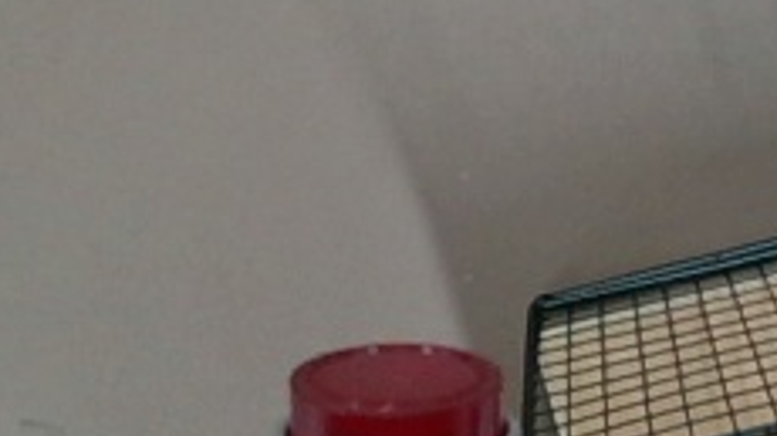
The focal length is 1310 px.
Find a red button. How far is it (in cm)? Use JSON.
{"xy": [380, 410], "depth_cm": 13.5}
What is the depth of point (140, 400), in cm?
55.9
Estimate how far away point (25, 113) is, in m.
0.523
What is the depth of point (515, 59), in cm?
50.4
